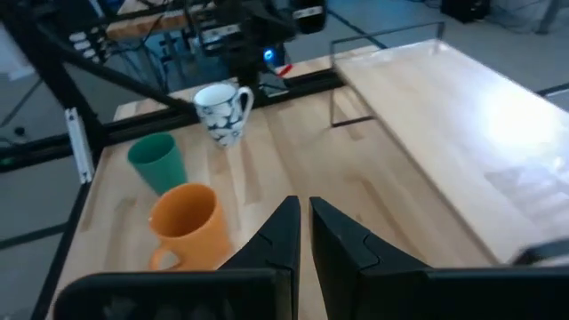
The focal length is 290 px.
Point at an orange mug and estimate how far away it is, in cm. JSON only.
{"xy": [194, 236], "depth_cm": 33.3}
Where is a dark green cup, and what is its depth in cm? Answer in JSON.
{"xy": [161, 168], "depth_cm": 44.3}
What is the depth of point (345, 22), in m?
3.52
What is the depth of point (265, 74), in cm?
69.5
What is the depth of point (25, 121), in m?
2.54
